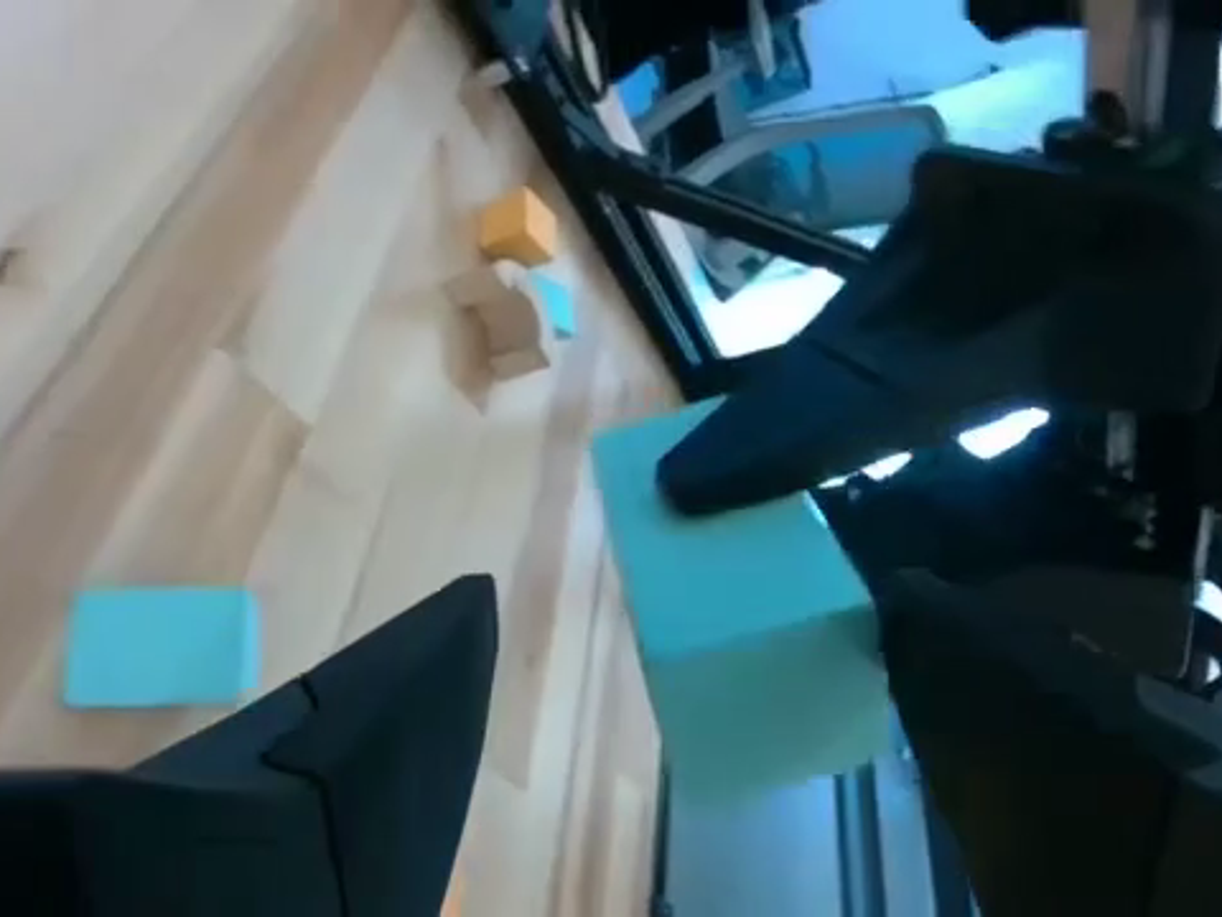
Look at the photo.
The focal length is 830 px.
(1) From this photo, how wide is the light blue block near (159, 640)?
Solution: 30 mm
